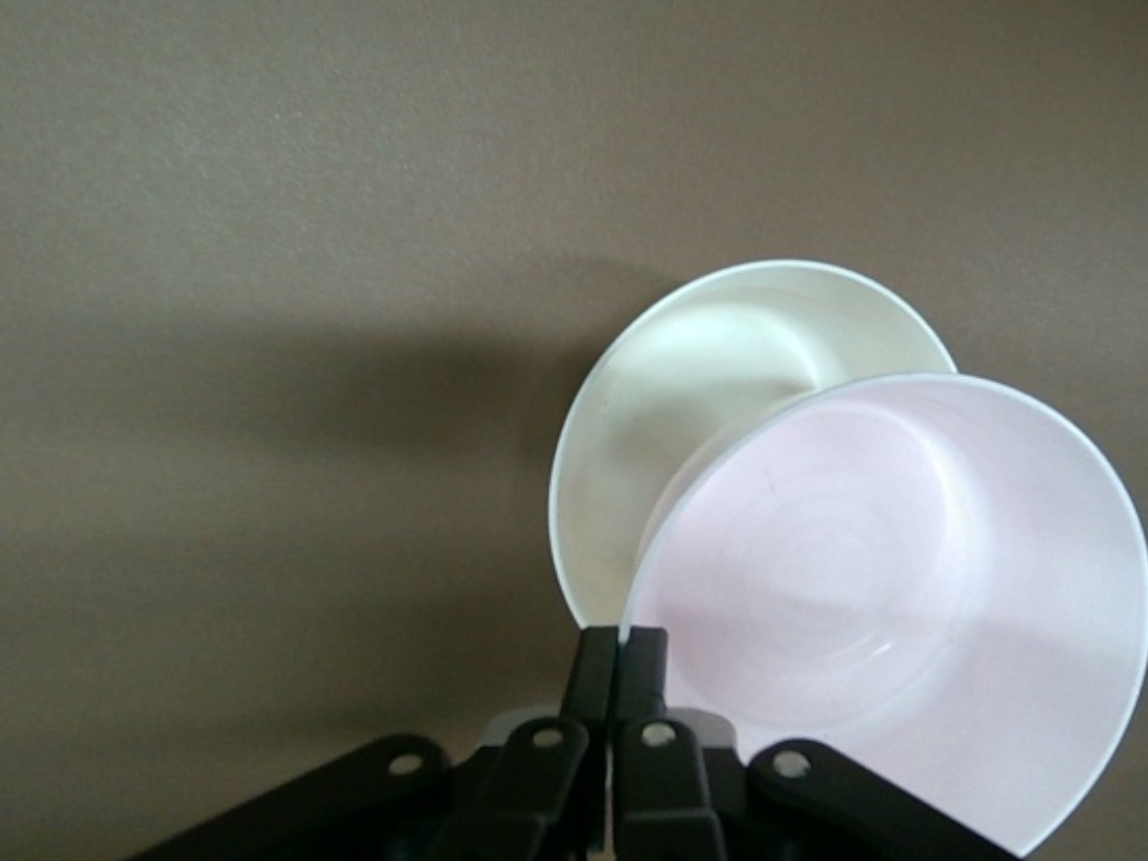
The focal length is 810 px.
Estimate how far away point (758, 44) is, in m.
0.24
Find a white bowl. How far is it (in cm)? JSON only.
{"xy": [687, 404], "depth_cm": 24.5}
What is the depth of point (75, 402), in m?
0.20
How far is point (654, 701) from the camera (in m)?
0.13
